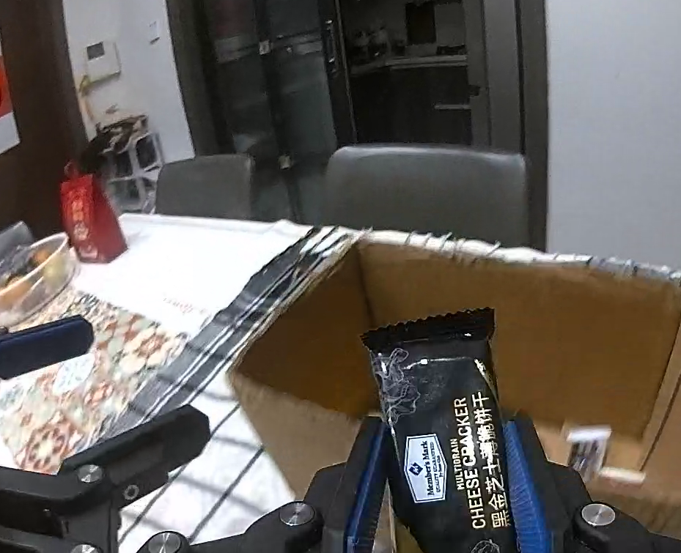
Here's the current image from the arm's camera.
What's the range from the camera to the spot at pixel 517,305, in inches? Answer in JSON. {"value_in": 10.8}
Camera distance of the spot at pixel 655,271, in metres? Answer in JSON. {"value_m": 0.459}
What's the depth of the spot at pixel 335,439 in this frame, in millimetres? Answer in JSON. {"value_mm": 198}
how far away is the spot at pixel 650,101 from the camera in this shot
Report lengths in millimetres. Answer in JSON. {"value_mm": 939}
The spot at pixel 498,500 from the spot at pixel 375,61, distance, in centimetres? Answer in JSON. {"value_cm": 371.6}
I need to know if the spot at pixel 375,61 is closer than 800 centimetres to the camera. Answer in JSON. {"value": true}
